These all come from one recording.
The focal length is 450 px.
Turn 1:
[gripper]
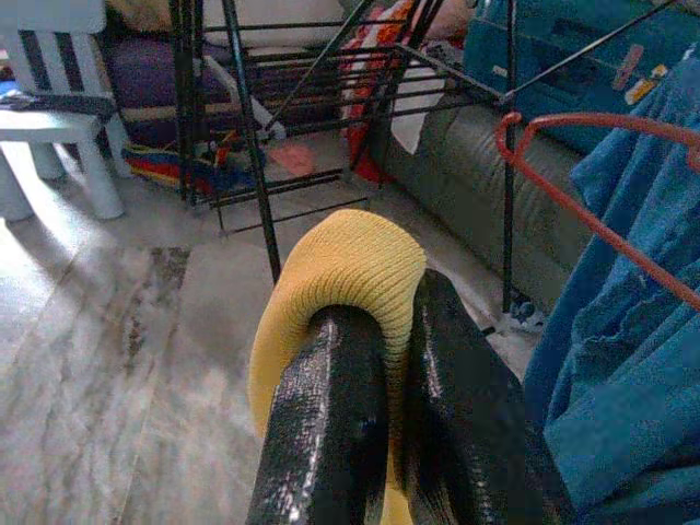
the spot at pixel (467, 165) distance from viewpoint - 107 centimetres.
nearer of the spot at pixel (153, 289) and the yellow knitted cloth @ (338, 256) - The yellow knitted cloth @ (338, 256).
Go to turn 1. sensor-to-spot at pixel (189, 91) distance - 88 centimetres.
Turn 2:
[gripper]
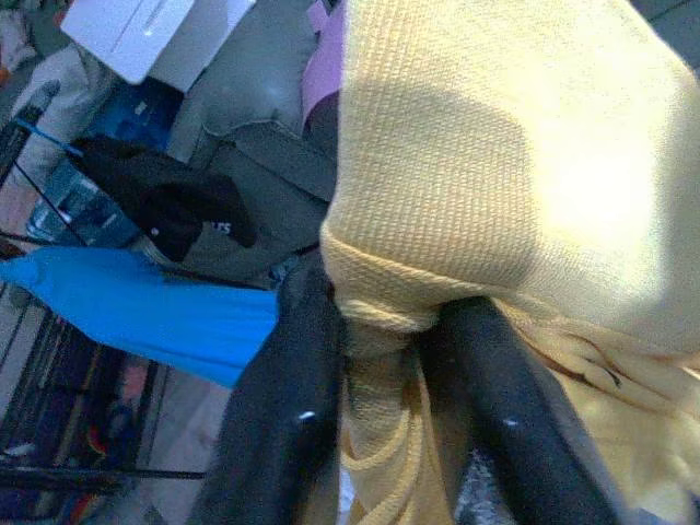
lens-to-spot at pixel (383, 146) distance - 7 centimetres.
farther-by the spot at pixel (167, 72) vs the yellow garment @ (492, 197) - 98 centimetres.
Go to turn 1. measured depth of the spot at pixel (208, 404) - 85 centimetres.
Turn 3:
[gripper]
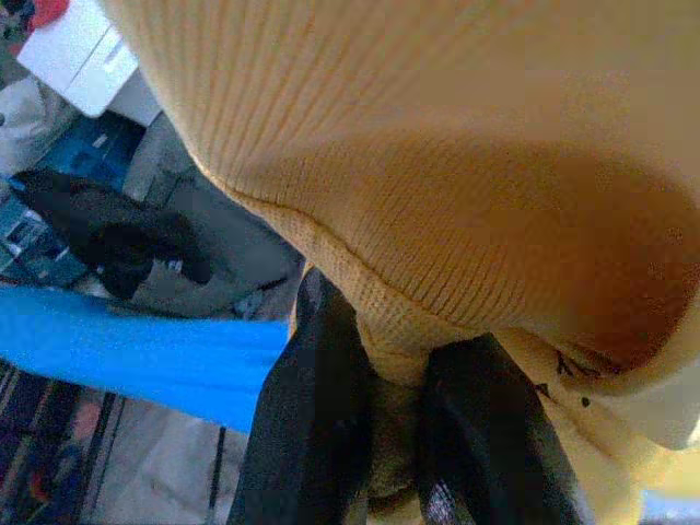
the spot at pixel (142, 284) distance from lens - 86 centimetres.
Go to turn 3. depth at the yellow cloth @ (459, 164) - 6 centimetres.
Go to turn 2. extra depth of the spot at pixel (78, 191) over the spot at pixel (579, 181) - 103 centimetres.
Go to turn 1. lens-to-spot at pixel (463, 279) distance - 115 centimetres.
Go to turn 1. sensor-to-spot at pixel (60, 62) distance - 116 centimetres.
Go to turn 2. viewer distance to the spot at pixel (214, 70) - 100 centimetres.
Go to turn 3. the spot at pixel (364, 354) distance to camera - 6 centimetres.
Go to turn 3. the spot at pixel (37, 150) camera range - 108 centimetres.
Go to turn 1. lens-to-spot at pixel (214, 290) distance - 106 centimetres.
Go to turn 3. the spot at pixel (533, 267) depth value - 6 centimetres.
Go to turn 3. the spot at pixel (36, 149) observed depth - 107 centimetres.
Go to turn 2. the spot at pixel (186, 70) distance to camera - 107 centimetres.
